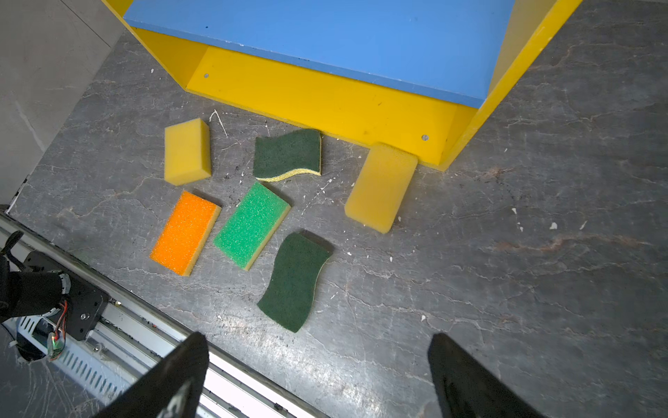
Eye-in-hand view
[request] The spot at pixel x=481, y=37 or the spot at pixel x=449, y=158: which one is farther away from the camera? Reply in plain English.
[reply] The spot at pixel x=449, y=158 is further.
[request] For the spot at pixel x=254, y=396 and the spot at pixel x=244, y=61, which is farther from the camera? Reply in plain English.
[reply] It would be the spot at pixel x=244, y=61.
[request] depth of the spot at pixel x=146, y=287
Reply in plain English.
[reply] The depth is 383 mm.
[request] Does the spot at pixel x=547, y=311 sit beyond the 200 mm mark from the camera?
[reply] yes
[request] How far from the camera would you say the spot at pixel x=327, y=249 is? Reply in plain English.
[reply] About 351 mm.
